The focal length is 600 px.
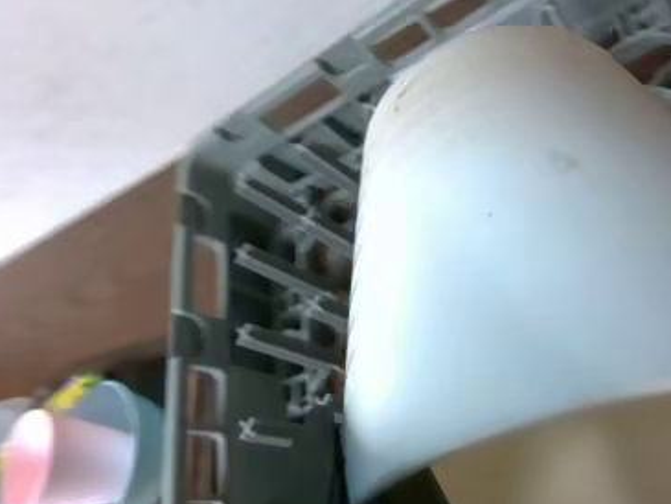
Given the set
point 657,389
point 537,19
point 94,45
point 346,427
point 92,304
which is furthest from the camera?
point 92,304

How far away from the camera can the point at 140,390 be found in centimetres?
53.9

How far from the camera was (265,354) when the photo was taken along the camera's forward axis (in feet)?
1.37

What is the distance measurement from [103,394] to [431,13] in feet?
1.27

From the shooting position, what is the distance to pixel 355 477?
0.235 ft

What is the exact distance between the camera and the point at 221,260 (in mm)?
429

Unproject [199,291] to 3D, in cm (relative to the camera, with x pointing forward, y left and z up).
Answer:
(42.9, 9.7, -2.8)

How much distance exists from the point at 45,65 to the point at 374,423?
0.53 metres

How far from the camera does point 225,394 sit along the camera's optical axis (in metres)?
0.38

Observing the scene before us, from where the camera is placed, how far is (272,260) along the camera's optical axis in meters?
0.45

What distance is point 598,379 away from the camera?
66 mm

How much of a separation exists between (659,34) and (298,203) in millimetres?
268

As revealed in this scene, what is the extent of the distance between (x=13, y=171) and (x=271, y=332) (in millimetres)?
410

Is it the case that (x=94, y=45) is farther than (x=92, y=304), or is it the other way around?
(x=92, y=304)

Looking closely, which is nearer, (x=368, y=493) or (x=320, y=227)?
(x=368, y=493)

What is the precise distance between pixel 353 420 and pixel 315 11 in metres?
0.43

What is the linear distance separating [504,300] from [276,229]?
40.3 centimetres

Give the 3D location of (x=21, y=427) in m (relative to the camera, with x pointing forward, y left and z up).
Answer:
(0.479, 0.251, -0.140)

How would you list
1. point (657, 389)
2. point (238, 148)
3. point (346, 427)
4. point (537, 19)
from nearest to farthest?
point (657, 389) < point (346, 427) < point (537, 19) < point (238, 148)

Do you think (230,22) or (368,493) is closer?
(368,493)

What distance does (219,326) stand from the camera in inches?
15.70

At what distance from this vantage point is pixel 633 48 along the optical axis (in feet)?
1.09

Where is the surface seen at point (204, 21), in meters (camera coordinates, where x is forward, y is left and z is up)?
(0.463, 0.102, 0.181)
